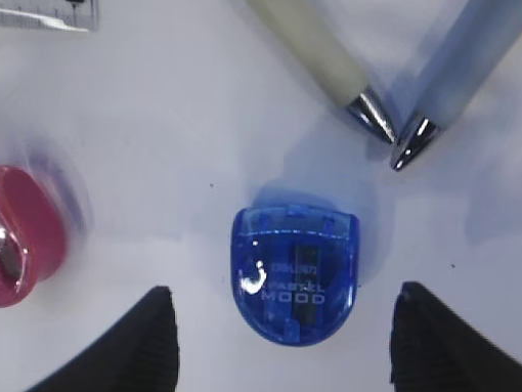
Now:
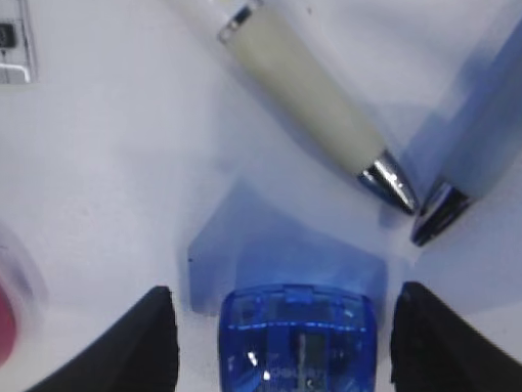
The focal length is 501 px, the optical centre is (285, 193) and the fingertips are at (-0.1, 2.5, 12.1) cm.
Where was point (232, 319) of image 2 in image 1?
[242, 227]
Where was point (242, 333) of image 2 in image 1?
[250, 238]
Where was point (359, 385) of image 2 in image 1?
[345, 284]
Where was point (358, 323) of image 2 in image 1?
[345, 234]
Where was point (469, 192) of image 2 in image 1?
[437, 123]
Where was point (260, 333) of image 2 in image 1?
[265, 238]
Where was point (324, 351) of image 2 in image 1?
[317, 255]
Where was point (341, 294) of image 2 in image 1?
[332, 210]
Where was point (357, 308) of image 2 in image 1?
[345, 222]
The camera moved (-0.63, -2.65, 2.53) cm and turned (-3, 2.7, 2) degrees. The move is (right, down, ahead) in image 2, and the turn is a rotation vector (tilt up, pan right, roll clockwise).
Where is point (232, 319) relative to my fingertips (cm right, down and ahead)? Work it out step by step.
Same point in image 1: (242, 227)
Lens distortion: small
With the camera's turn undone = (242, 227) rotated by (3, -2.7, -2) degrees = (219, 203)
Shift in y = 203 - 319 = -116 px
Pixels from centre = 203 - 193 = 10 px
Depth = (focal length * move down - pixels from centre * move ahead) / shift = (501 * (-2.65) - 10 * 2.53) / (-116) = (-1327.65 - 25.3) / (-116) = -1352.95 / (-116) = 11.7 cm
Right of the camera = (x - centre x) * depth / focal length = (232 - 285) * 11.7 / 501 = -1.2 cm
Down from the camera = (y - centre y) * depth / focal length = (319 - 193) * 11.7 / 501 = 2.9 cm
From the fingertips = (right, down, depth) - fingertips = (-1.2, 2.9, 11.7) - (-0.1, 2.5, 12.1) = (-1.1, 0.4, -0.4) cm
Between the fingers? yes
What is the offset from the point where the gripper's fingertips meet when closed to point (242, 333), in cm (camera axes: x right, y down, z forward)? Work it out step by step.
Same point in image 1: (250, 238)
Lens distortion: small
With the camera's turn undone = (250, 238) rotated by (3, -2.7, -2) degrees = (227, 213)
Shift in y = 213 - 333 = -120 px
Pixels from centre = 213 - 193 = 20 px
Depth = (focal length * move down - pixels from centre * move ahead) / shift = (501 * (-2.65) - 20 * 2.53) / (-120) = (-1327.65 - 50.6) / (-120) = -1378.25 / (-120) = 11.5 cm
Right of the camera = (x - centre x) * depth / focal length = (242 - 285) * 11.5 / 501 = -1.0 cm
Down from the camera = (y - centre y) * depth / focal length = (333 - 193) * 11.5 / 501 = 3.2 cm
From the fingertips = (right, down, depth) - fingertips = (-1.0, 3.2, 11.5) - (-0.1, 2.5, 12.1) = (-0.9, 0.7, -0.6) cm
Between the fingers? yes
